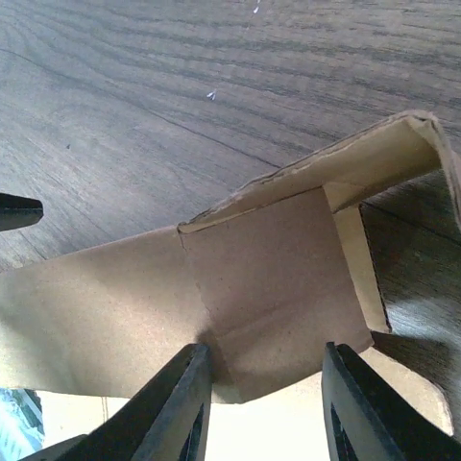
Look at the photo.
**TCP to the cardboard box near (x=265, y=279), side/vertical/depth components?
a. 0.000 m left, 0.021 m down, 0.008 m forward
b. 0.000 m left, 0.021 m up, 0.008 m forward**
b. 0.000 m left, 0.021 m up, 0.008 m forward

